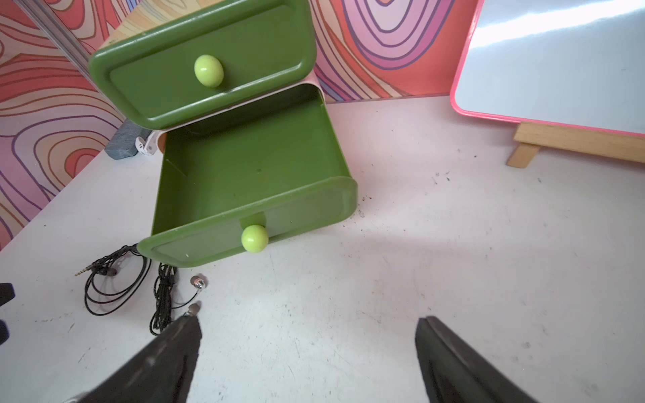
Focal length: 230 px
If the gripper moves 7.3 cm in the direction it points, is it still short of the pulled-out bottom drawer at (300,212), or not?
Yep.
Does reaching the pulled-out bottom drawer at (300,212) mean moving the hand left or right?
Left.
